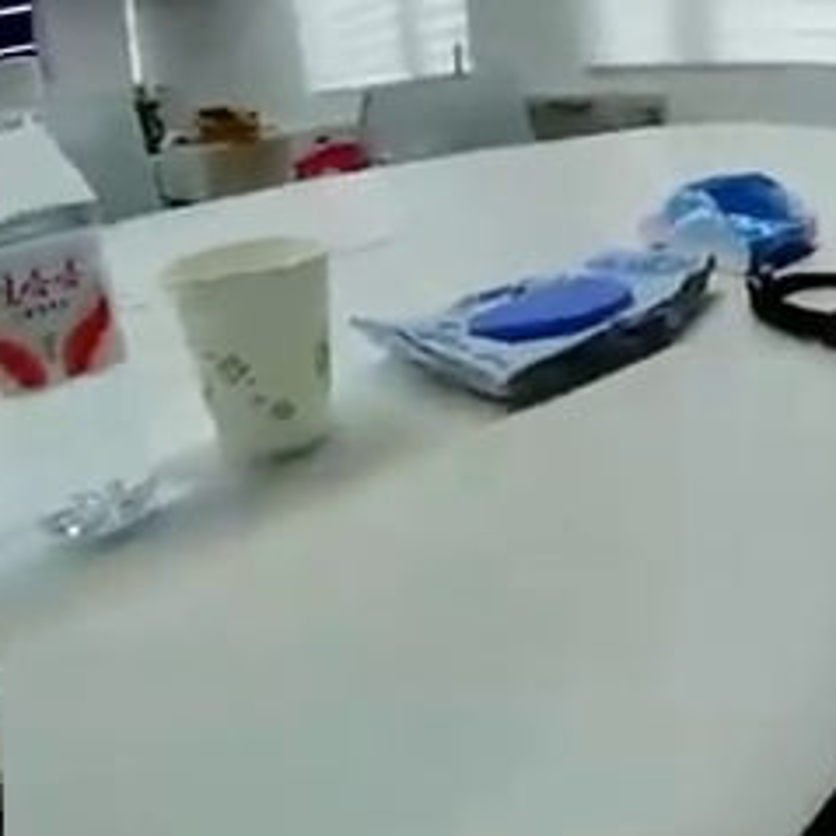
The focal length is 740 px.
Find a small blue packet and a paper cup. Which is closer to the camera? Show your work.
Small blue packet: at (526, 341), depth ~ 37.7 cm
Paper cup: at (253, 299), depth ~ 27.4 cm
Comparison: 27.4 < 37.7
Answer: paper cup
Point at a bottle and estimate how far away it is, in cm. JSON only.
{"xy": [26, 211], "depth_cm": 21.5}
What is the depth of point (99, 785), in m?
0.14
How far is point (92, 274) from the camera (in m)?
0.23
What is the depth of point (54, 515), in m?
0.25
